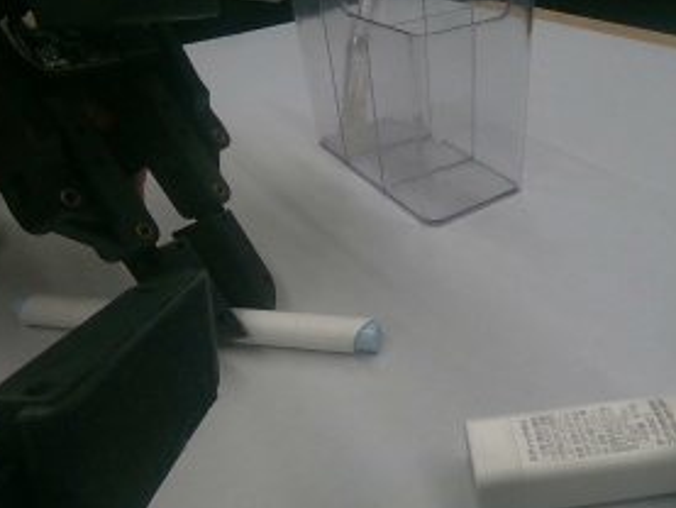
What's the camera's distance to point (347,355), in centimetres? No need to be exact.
19 cm.
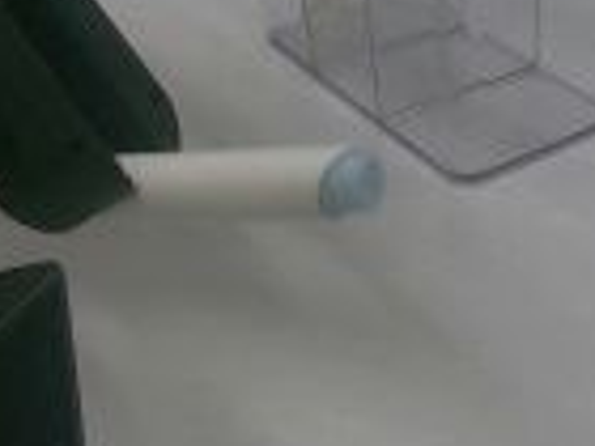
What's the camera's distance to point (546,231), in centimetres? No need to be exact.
22 cm.
